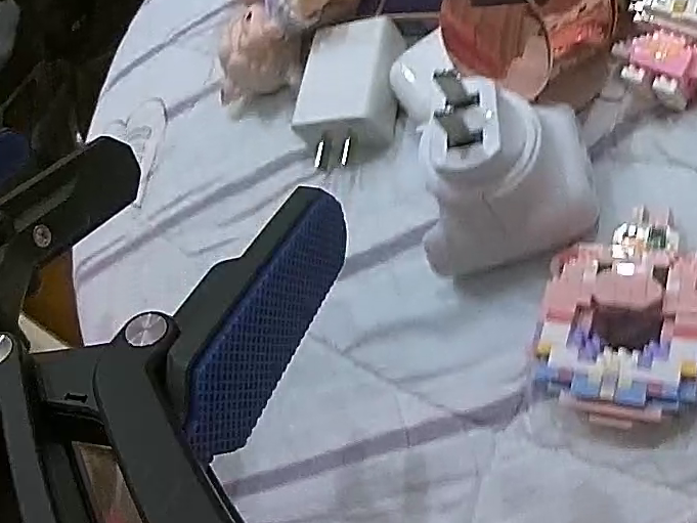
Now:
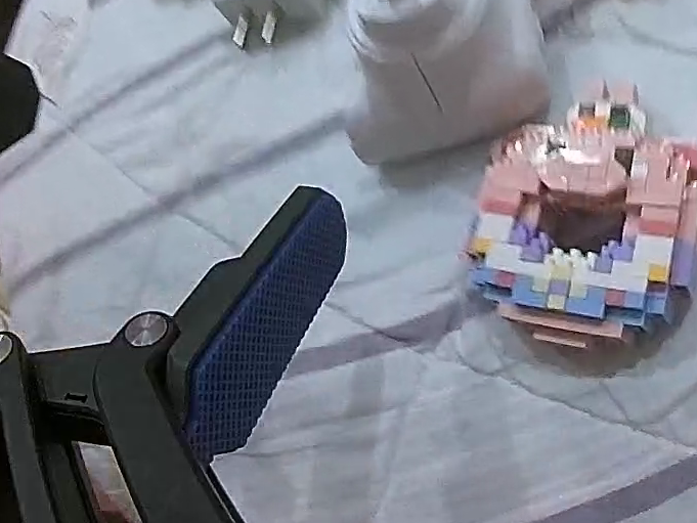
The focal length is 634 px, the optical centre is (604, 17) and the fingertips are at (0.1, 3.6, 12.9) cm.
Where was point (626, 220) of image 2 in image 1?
[663, 326]
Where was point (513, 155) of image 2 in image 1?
[568, 272]
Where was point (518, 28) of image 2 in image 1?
[568, 165]
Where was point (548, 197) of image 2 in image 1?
[598, 307]
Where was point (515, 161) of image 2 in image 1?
[570, 277]
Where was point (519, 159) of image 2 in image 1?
[573, 276]
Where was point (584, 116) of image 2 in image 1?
[627, 238]
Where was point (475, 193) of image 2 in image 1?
[537, 303]
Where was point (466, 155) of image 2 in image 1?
[527, 267]
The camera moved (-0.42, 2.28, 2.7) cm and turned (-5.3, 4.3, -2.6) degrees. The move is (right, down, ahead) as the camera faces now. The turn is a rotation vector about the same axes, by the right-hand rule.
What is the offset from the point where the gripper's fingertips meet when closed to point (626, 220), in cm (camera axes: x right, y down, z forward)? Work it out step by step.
In image 1: (663, 326)
Lens distortion: too large to triangulate
Depth ≈ 13.0 cm
Right of the camera = (x − centre x) × depth / focal length = (626 − 604) × 13.0 / 634 = 0.5 cm
Down from the camera = (y − centre y) × depth / focal length = (220 − 17) × 13.0 / 634 = 4.2 cm
From the fingertips = (right, down, depth) − fingertips = (0.5, 4.2, 13.0) − (0.1, 3.6, 12.9) = (0.4, 0.6, 0.1) cm
Would the fingertips close on that exact spot? yes
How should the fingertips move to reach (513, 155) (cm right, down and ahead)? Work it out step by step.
In image 1: (568, 272)
Lens distortion: too large to triangulate
Depth ≈ 14.4 cm
Right of the camera = (x − centre x) × depth / focal length = (513 − 604) × 14.4 / 634 = -2.1 cm
Down from the camera = (y − centre y) × depth / focal length = (155 − 17) × 14.4 / 634 = 3.1 cm
From the fingertips = (right, down, depth) − fingertips = (-2.1, 3.1, 14.4) − (0.1, 3.6, 12.9) = (-2.2, -0.5, 1.5) cm
Would the fingertips close on that exact spot? no
